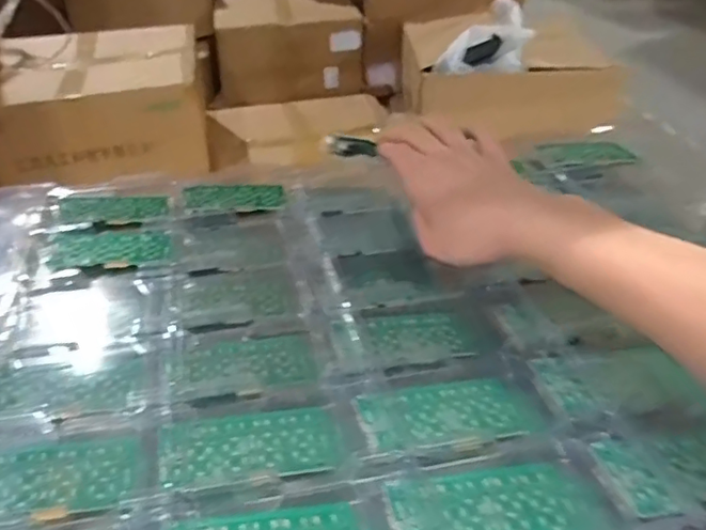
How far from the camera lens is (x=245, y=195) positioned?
1.890 feet

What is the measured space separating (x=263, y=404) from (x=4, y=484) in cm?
14.4

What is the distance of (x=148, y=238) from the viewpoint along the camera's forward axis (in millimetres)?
516

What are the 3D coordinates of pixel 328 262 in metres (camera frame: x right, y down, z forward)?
(-0.019, -0.002, 0.482)

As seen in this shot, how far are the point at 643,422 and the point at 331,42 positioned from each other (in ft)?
6.697

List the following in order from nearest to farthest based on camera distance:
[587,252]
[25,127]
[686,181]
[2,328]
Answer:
[587,252] → [2,328] → [686,181] → [25,127]

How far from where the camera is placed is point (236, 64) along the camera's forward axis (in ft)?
7.318

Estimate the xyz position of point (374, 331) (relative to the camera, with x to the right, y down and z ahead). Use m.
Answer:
(0.014, 0.046, 0.430)

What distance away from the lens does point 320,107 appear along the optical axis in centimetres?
201.2

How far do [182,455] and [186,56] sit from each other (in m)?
1.425

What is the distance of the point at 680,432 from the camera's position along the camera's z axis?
0.359 m

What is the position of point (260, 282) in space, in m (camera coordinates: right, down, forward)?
(-0.072, 0.014, 0.484)

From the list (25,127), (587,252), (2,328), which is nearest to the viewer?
(587,252)

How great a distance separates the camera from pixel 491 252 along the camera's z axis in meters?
0.393

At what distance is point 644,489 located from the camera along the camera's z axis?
32.5 cm

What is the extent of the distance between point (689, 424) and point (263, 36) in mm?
2083

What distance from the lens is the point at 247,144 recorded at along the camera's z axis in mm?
1826

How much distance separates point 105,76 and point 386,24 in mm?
1172

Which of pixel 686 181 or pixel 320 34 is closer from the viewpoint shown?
pixel 686 181

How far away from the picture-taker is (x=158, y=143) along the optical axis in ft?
4.879

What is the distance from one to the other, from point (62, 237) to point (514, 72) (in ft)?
5.051

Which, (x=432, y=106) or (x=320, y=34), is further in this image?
(x=320, y=34)
